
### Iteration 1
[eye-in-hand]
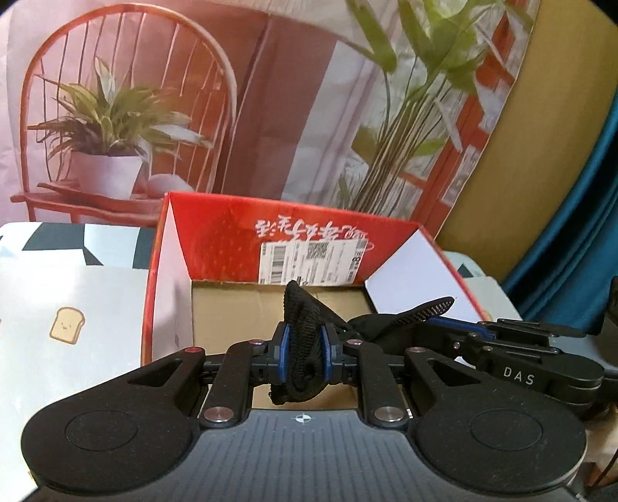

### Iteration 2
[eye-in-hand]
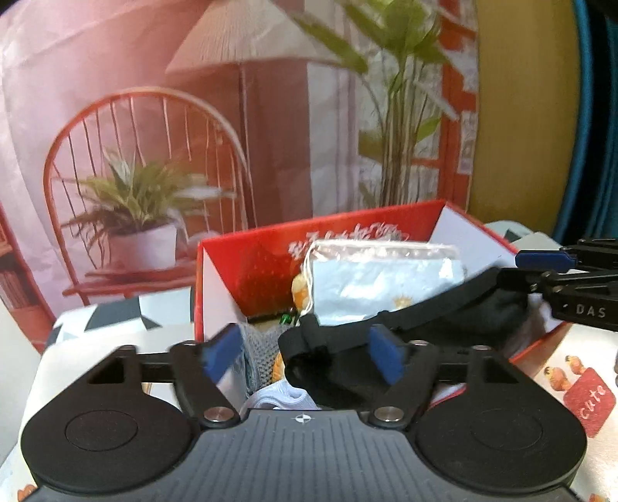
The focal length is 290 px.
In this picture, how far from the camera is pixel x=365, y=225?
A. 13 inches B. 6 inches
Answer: A
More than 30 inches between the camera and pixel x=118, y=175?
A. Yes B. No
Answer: B
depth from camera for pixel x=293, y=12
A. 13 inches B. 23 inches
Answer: A
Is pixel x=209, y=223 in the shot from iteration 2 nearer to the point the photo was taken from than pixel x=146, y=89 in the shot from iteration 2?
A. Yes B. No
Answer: B
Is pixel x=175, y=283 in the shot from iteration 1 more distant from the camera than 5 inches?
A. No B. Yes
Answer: B
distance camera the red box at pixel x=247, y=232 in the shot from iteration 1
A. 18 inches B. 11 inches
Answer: B
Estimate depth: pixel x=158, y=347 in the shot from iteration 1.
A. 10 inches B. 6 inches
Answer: B
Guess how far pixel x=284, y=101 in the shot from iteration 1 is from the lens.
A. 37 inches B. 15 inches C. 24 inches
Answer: B
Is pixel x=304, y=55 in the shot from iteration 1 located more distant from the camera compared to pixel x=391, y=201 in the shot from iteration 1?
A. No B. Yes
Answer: A
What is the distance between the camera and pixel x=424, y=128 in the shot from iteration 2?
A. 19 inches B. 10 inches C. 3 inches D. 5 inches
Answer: A
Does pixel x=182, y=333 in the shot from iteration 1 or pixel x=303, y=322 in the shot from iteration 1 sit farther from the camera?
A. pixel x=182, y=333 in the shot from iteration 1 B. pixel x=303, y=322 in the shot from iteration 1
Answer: A
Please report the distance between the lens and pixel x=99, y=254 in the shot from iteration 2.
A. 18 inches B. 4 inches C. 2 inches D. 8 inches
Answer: A
